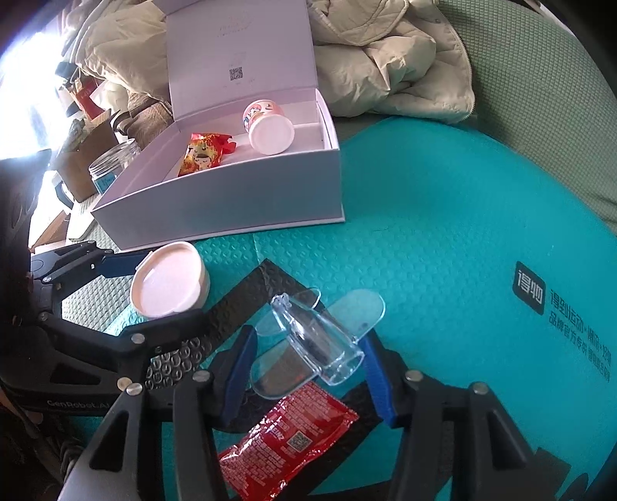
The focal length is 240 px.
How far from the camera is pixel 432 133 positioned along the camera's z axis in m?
0.265

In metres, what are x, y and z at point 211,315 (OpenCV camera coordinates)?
(-0.061, 0.032, 0.141)

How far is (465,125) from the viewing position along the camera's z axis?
0.961 feet

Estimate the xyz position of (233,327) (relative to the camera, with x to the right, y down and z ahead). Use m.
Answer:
(-0.044, 0.038, 0.135)

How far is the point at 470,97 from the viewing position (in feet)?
0.780

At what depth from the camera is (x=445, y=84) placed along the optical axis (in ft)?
0.803

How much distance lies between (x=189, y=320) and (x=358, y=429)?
10.6 centimetres

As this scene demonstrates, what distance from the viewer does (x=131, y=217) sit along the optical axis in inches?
6.09

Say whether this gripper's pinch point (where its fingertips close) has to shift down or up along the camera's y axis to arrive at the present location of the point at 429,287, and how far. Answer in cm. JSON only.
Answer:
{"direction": "up", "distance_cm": 2.2}

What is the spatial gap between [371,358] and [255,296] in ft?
0.275

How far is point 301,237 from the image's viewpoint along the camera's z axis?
0.170 meters

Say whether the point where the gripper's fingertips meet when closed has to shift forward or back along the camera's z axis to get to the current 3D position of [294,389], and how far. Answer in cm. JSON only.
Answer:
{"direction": "back", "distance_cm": 1.9}

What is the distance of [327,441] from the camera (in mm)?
91

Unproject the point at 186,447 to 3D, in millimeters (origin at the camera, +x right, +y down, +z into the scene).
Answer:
(-31, 47, 42)

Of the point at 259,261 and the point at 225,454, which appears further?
the point at 259,261

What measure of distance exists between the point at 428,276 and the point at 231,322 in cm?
12.9

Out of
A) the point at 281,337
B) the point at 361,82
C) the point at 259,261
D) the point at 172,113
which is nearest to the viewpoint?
the point at 281,337

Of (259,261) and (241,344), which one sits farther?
(259,261)

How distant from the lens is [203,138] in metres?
0.228

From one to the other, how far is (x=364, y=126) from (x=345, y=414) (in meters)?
0.328

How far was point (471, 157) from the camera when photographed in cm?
22.6

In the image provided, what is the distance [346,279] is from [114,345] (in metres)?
0.136

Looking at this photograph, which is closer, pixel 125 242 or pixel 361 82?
pixel 125 242

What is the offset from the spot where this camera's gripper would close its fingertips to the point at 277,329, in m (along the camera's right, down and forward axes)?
(-0.018, 0.000, 0.004)

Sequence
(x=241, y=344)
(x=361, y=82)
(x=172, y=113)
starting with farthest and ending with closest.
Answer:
1. (x=172, y=113)
2. (x=361, y=82)
3. (x=241, y=344)

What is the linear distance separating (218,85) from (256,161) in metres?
0.248

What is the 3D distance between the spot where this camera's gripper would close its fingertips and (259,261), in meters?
0.062
